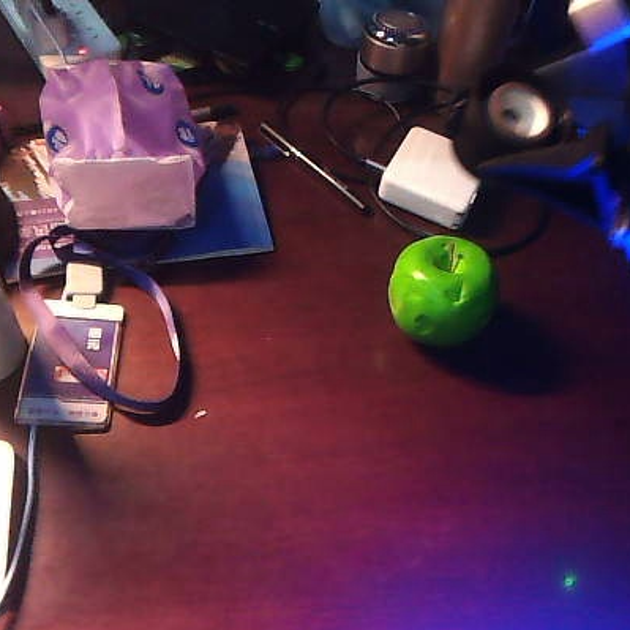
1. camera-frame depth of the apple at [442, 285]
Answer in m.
0.500 m
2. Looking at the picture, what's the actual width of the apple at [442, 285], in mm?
77 mm
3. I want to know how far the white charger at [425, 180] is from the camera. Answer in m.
0.618 m
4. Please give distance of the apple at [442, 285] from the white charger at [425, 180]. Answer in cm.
15.8 cm
